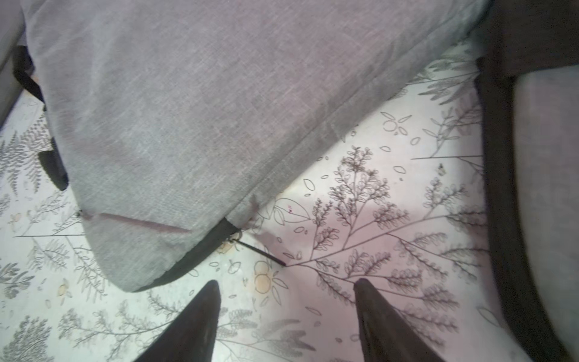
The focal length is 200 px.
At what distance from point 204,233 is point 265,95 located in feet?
0.275

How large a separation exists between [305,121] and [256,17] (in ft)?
0.280

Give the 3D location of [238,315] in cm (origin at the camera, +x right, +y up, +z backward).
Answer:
(-2.9, -7.8, -12.4)

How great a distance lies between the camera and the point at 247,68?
0.131 m

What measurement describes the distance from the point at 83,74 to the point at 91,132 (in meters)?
0.066

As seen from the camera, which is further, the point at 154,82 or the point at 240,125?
the point at 154,82

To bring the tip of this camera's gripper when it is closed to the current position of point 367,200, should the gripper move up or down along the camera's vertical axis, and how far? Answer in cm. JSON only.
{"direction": "up", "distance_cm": 3.9}

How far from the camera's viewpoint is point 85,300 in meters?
0.154

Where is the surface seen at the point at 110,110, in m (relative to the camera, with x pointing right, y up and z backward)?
(-0.135, 0.049, -0.155)

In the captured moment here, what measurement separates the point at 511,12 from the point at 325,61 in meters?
0.095

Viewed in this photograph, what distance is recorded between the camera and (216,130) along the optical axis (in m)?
0.124

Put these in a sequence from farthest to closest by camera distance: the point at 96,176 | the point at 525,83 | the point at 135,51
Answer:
the point at 135,51 > the point at 96,176 > the point at 525,83

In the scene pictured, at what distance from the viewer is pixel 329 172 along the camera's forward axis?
0.135 m

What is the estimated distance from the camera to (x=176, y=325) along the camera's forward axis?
0.226 feet

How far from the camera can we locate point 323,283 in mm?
118

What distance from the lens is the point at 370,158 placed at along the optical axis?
0.133 metres

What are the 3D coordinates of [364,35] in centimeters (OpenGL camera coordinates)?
(4.8, 8.2, -12.3)

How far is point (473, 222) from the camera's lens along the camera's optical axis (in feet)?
0.362

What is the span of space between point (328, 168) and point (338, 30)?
0.081m

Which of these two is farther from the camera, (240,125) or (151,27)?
(151,27)

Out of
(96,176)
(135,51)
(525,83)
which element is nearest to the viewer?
(525,83)

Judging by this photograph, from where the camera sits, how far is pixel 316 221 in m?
0.129

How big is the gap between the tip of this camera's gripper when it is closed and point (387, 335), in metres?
0.043

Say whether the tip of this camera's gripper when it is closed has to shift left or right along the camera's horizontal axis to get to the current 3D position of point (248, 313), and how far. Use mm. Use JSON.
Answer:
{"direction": "left", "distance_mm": 23}

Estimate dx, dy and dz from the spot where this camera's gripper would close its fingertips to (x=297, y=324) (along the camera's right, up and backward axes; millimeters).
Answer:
(6, -26, -21)

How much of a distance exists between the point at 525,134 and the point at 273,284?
145 millimetres
